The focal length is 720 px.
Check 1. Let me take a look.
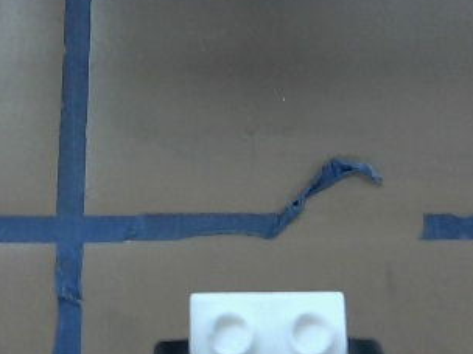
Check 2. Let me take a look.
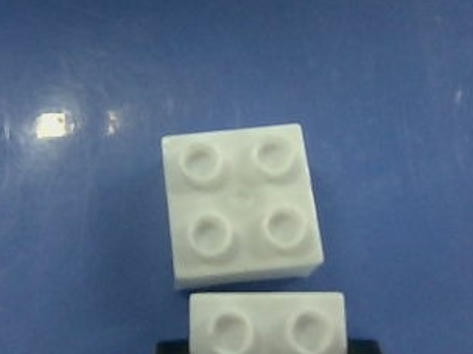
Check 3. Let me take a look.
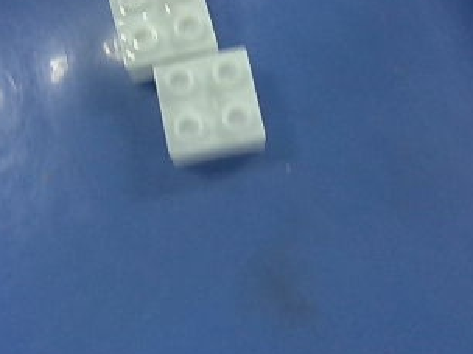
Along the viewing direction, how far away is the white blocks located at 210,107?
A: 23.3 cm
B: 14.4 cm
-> A
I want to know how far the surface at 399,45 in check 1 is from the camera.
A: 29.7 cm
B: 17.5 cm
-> A
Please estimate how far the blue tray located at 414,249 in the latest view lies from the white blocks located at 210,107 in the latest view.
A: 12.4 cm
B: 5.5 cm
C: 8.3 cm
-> C
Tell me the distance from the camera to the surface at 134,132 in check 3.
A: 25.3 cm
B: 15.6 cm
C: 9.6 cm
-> A
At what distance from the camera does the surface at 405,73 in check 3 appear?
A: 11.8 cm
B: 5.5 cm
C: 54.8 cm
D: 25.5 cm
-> D
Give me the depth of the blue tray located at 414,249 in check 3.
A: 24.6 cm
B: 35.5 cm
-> A
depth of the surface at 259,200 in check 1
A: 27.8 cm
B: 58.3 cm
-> A
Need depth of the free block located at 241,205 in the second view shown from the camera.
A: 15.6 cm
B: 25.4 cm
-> A
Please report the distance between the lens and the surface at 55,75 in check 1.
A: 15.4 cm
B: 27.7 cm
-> B
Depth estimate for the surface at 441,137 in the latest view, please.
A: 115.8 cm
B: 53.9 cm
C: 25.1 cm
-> C
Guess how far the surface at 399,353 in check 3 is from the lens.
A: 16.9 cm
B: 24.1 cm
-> B
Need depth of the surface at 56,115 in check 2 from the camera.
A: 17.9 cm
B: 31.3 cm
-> A
